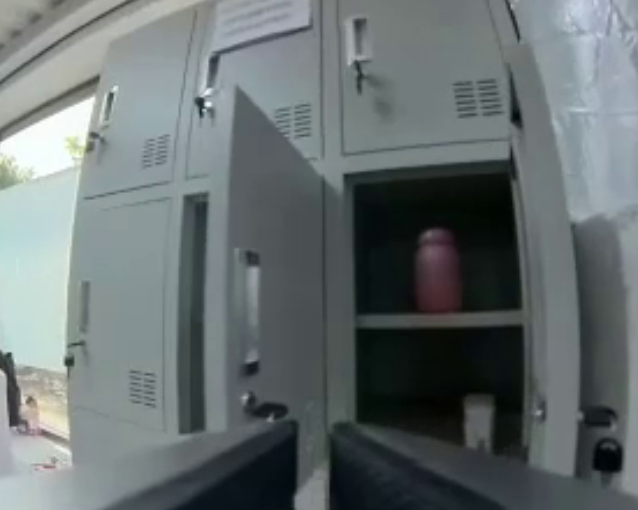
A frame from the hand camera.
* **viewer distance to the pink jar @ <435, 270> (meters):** 0.521
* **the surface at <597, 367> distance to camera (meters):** 0.368
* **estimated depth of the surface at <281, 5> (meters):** 0.591
